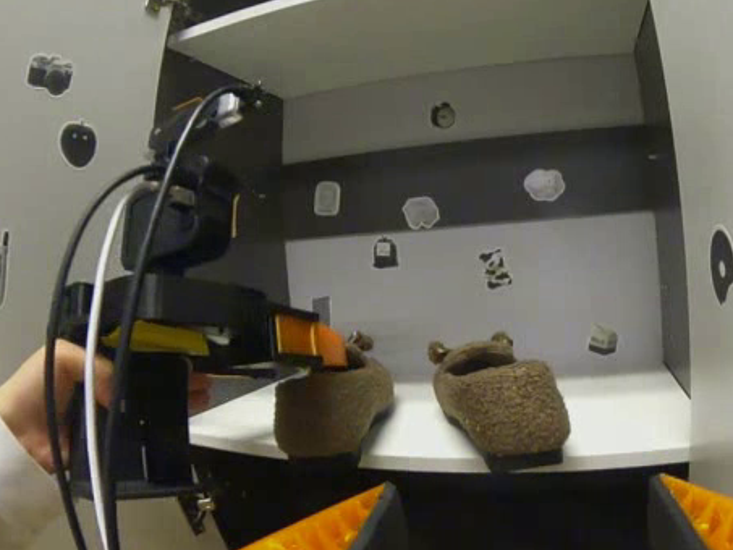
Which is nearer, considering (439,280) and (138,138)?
(138,138)

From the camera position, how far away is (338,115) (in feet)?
2.302

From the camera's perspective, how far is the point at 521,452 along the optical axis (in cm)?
31.9

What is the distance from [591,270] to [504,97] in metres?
0.281

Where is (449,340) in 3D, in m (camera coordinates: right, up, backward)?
(0.106, -0.098, -0.668)

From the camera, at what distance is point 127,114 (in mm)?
434

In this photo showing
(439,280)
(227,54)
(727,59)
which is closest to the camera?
(727,59)

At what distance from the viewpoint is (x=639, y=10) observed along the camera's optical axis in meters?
0.415

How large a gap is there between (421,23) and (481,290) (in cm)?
37.5

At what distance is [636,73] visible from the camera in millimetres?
549

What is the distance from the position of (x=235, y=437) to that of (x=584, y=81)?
24.30 inches

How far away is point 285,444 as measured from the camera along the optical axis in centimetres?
39.5

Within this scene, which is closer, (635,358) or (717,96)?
(717,96)

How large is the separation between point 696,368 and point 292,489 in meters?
0.555

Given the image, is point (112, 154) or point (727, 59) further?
point (112, 154)

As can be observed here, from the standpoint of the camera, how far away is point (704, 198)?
0.235 m

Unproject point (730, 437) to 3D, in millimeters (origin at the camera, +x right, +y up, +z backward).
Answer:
(177, -100, -203)

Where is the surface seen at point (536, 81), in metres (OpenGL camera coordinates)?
(0.210, 0.287, -0.602)

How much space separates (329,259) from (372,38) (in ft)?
1.111

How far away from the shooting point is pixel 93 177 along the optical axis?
0.403 metres

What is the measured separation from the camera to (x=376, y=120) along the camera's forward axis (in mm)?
683

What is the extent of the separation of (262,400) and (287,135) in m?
0.415

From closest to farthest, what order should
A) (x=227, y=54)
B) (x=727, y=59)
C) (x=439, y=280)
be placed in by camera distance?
(x=727, y=59)
(x=227, y=54)
(x=439, y=280)
